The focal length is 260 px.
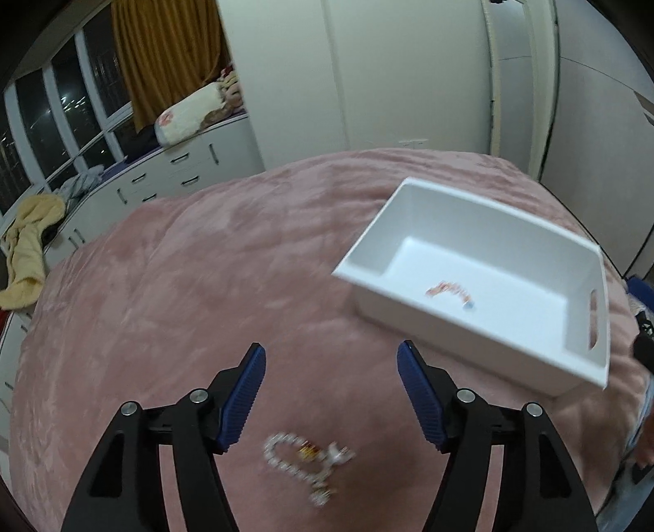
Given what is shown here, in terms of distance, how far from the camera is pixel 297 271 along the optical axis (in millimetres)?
367

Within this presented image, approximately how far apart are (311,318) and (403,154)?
45.2 centimetres

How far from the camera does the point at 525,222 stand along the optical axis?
0.768 ft

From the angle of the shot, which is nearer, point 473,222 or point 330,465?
point 330,465

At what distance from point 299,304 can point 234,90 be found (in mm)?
1329

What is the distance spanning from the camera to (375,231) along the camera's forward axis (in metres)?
0.284

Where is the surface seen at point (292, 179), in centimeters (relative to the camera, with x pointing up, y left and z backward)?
(19.6, 7.8, -54.6)

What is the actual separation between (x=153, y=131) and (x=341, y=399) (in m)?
1.784

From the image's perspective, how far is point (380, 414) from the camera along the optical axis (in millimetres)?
222

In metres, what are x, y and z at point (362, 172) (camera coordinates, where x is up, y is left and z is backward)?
(0.195, -0.073, -0.499)

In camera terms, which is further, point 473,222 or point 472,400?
point 473,222

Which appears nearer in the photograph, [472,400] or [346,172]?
[472,400]

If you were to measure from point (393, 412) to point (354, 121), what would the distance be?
118.2 centimetres

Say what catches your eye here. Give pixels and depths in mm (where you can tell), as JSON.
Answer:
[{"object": "small charm", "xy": [306, 458], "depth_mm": 201}, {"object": "pink blanket", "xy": [182, 266], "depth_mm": 403}, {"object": "colourful bead bracelet", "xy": [444, 286]}, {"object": "white box", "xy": [488, 349], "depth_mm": 192}, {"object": "pillow", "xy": [188, 113], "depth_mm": 1057}]

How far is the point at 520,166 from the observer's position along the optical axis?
120.1 centimetres

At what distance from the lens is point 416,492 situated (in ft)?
0.515

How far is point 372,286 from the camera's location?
8.60 inches

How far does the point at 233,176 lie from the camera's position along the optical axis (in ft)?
4.630
